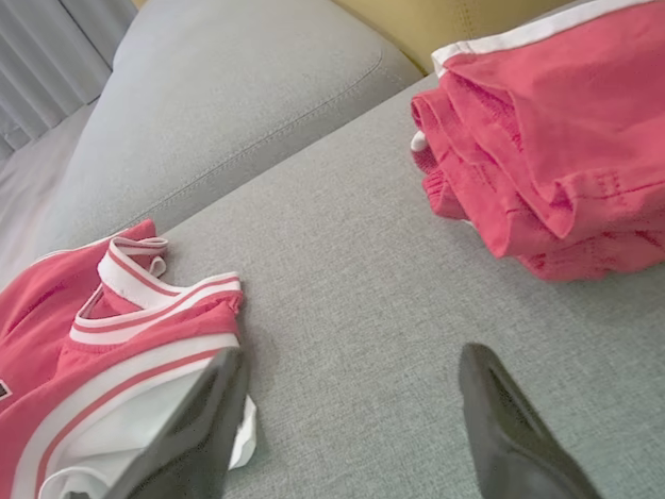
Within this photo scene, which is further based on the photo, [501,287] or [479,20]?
[479,20]

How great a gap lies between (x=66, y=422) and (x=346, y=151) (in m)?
0.25

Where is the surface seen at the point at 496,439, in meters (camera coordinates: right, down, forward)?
(0.026, 0.030, 0.078)

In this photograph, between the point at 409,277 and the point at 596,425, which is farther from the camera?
the point at 409,277

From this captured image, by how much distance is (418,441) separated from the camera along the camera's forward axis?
0.19 metres

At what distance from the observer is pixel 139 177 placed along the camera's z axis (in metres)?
0.67

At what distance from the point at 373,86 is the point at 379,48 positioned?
0.06 metres

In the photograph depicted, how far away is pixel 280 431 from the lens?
0.704 ft

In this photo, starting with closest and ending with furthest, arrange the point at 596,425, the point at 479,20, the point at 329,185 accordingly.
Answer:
the point at 596,425, the point at 329,185, the point at 479,20

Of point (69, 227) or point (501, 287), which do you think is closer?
point (501, 287)

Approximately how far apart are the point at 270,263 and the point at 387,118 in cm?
16.3

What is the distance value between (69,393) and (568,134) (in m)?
0.25

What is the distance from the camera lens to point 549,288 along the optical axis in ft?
0.69

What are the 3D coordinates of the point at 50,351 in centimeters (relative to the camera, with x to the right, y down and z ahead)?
(-17.6, 6.4, 32.3)

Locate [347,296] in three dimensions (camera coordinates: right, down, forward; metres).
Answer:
(0.007, 0.023, 0.259)

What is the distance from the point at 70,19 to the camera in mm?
3429

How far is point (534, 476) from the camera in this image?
2.77 inches

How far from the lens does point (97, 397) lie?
0.802 feet

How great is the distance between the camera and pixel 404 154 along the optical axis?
13.48 inches

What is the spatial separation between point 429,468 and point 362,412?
3.8 centimetres

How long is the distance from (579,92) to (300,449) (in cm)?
19.1

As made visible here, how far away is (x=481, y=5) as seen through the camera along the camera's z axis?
54.0cm

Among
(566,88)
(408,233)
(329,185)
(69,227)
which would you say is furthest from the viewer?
(69,227)
